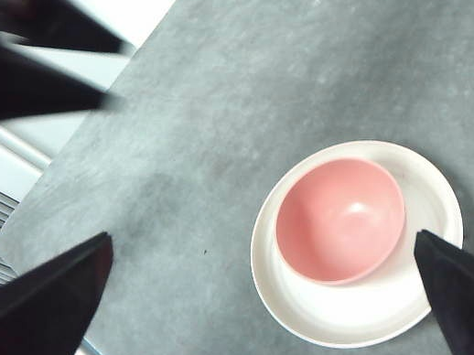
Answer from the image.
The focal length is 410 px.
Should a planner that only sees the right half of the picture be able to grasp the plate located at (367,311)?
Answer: Yes.
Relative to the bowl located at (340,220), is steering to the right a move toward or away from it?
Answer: Toward.
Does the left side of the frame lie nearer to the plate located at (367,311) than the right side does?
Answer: No.
